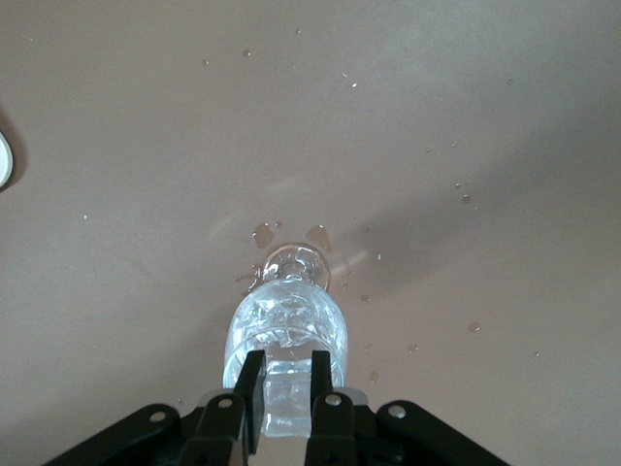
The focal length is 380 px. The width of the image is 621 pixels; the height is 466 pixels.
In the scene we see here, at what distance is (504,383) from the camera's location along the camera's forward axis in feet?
1.35

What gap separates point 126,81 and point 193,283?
8.15 inches

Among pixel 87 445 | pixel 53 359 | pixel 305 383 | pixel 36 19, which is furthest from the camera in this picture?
pixel 53 359

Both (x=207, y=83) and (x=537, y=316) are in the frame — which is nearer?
(x=207, y=83)

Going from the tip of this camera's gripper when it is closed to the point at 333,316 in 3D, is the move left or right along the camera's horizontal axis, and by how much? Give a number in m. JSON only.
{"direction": "right", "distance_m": 0.022}

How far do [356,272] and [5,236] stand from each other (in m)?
0.36

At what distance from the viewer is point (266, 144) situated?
36.5 centimetres

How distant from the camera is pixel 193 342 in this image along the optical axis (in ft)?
1.31

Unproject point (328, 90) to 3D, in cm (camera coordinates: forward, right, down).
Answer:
(35.7, 1.5, -13.7)

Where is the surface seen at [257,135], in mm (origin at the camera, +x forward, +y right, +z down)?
(364, -53, -96)

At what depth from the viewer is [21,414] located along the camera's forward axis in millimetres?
412

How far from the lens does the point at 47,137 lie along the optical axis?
362mm

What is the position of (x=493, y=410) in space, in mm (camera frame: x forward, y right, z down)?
(416, 202, 196)

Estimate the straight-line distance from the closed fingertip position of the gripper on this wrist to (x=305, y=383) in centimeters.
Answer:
1.8

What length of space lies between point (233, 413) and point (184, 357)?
32.2 cm

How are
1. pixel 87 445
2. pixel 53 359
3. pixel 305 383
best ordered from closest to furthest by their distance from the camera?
pixel 87 445 → pixel 305 383 → pixel 53 359

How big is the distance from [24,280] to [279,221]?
27.3 cm

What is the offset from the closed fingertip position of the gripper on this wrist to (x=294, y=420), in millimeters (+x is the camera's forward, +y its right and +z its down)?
(13, 2, 29)

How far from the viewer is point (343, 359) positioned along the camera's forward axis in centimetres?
19.4

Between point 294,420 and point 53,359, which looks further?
point 53,359

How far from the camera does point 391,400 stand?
0.41 metres

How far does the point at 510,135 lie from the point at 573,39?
0.10 m

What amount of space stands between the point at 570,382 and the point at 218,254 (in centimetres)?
40.7

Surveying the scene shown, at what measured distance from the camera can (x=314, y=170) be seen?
0.37 m

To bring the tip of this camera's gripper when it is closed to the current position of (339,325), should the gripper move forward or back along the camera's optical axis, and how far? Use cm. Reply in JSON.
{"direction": "forward", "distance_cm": 4.0}

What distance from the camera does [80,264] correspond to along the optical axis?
383 mm

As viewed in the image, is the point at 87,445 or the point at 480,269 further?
the point at 480,269
